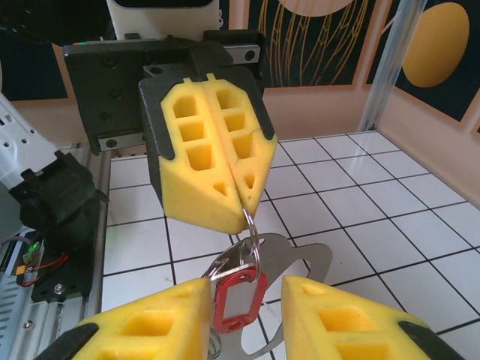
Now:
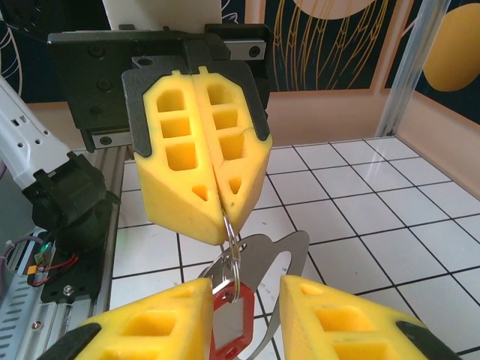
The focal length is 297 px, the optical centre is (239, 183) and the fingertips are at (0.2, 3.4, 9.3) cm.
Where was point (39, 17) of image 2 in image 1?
[29, 19]
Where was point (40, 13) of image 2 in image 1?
[30, 15]
